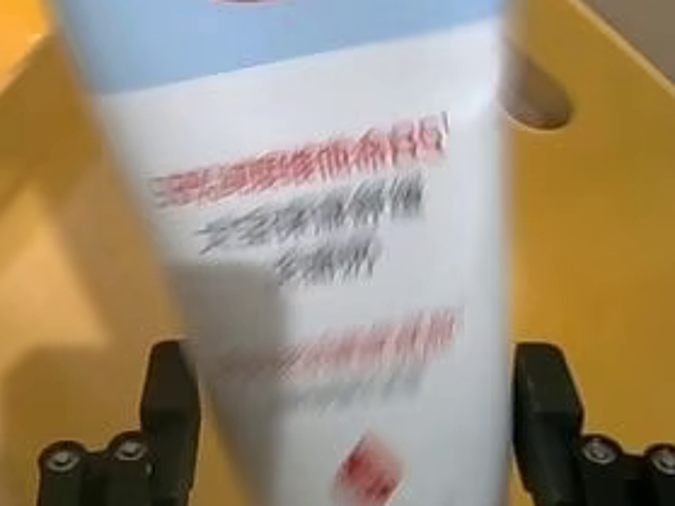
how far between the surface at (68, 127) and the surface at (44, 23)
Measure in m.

Approx. 0.048 m

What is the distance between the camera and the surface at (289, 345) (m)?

Approx. 0.136 m

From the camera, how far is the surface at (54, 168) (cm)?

Approx. 31.9 cm

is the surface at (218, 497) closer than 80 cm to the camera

Yes

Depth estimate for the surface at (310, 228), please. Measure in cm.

Approx. 12.2 cm

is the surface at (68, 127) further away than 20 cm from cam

Yes

